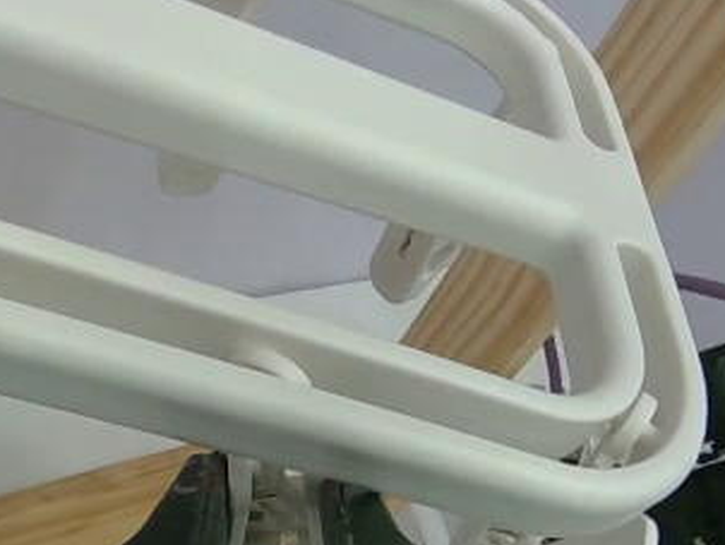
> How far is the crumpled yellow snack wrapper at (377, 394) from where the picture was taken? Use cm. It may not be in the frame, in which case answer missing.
missing
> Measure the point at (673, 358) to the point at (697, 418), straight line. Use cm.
1.1
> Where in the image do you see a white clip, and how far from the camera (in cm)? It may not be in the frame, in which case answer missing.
(274, 534), 13.5 centimetres
